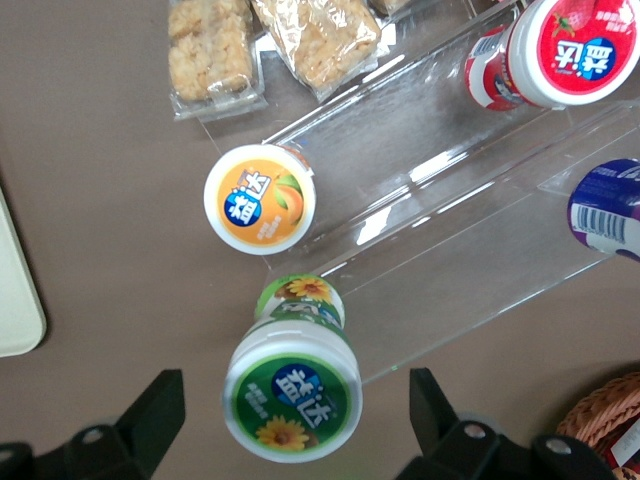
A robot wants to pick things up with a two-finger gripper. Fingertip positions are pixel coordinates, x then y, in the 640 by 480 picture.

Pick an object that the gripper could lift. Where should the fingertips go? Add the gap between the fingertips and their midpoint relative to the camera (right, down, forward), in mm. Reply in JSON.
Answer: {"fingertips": [[213, 351], [379, 369]], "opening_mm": 75, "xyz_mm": [-12, 54, 173]}

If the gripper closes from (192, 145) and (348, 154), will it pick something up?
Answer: Yes

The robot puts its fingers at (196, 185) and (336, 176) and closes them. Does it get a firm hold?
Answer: Yes

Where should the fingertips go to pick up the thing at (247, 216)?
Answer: [[189, 197], [345, 186]]

